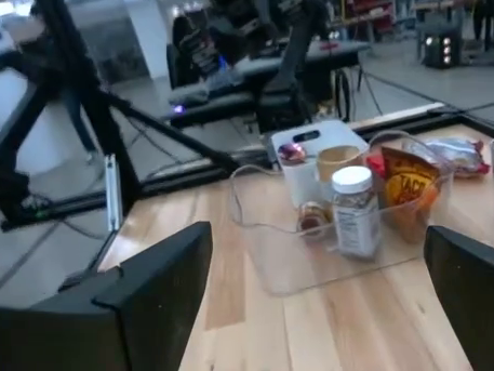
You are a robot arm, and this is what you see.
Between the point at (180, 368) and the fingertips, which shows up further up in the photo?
the fingertips
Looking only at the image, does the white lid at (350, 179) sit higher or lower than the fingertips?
higher
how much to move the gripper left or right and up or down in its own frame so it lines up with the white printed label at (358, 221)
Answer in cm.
6.5cm to the right, 12.0cm down
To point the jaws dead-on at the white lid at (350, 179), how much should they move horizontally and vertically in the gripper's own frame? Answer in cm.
5.9cm to the right, 8.3cm down
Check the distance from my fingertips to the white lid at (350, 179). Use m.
0.295m
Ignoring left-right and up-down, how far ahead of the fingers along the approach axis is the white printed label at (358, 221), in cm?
24.4cm
